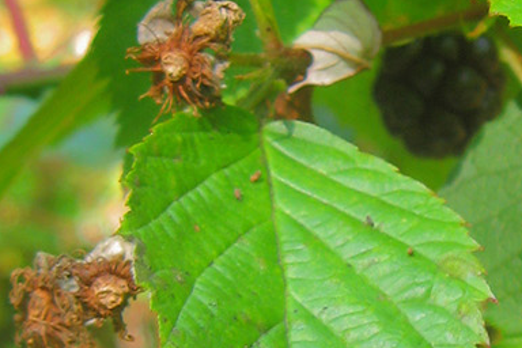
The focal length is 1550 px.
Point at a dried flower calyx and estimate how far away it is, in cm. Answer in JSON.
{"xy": [72, 301], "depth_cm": 12.8}
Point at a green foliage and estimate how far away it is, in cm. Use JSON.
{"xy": [310, 316], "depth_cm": 12.0}
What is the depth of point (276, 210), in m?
0.125
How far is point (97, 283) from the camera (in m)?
0.127
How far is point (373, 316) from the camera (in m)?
0.120
